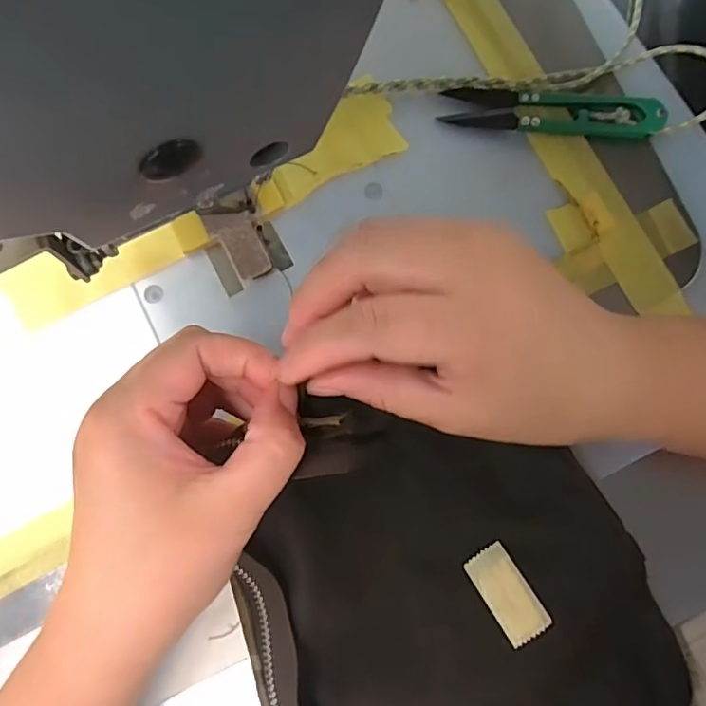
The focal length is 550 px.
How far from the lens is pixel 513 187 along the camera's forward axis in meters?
0.268

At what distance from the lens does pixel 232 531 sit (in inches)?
7.10

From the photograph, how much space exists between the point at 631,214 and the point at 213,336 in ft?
0.672

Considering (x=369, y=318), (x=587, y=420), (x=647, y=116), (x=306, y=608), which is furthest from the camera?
(x=647, y=116)

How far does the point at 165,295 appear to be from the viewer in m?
0.259

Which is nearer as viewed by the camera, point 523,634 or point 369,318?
point 369,318

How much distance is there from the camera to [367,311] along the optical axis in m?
0.161

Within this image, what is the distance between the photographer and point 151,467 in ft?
0.569

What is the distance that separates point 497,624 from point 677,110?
26.2 cm

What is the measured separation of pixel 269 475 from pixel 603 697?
0.162 metres

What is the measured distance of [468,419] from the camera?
0.190 metres

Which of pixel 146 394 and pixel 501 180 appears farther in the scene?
pixel 501 180

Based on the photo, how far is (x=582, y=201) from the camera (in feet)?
0.868

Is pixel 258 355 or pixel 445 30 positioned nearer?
pixel 258 355

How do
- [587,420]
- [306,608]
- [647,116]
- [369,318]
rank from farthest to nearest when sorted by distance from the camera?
[647,116] > [306,608] > [587,420] > [369,318]

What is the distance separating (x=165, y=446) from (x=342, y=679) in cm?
11.8

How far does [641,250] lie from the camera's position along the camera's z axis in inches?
10.15

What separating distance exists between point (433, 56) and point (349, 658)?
0.287 meters

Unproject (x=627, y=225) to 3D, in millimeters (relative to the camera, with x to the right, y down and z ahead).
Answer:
(131, -61, 260)

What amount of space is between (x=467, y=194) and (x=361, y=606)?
0.634ft

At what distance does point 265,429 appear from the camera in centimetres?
18.4

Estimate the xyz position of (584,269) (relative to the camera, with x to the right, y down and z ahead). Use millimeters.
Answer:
(110, -39, 259)

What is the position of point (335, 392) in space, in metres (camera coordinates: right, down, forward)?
(-0.006, 0.014, 0.200)
